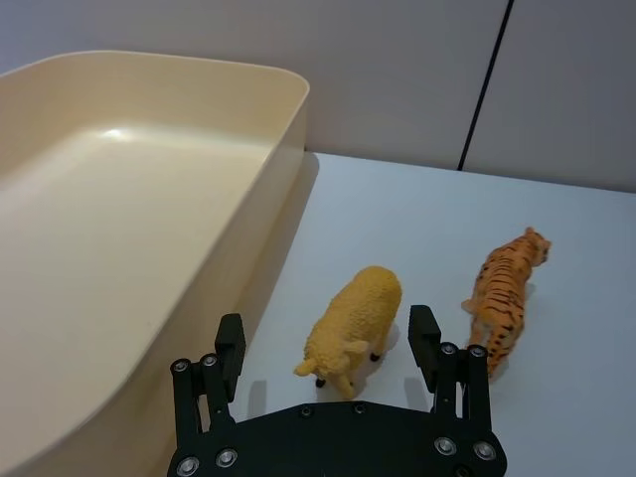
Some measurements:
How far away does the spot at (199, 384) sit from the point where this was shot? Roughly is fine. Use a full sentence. Measured from the camera, the spot at (199, 384) is 0.15 metres away.
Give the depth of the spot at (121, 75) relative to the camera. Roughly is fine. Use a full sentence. The spot at (121, 75) lies at roughly 0.38 metres from the camera.
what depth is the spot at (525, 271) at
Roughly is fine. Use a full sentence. The distance between the camera and the spot at (525, 271) comes out to 0.21 metres.
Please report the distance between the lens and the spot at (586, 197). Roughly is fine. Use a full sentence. From the lens, the spot at (586, 197) is about 0.38 metres away.
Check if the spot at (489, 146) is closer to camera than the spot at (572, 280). no
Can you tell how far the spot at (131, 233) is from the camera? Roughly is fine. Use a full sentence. The camera is separated from the spot at (131, 233) by 0.31 metres.
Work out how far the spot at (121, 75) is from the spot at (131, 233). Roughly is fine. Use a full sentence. A straight line from the spot at (121, 75) to the spot at (131, 233) would be 0.18 metres long.
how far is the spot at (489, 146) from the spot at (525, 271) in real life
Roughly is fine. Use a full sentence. In the real scene, the spot at (525, 271) and the spot at (489, 146) are separated by 0.22 metres, point to point.
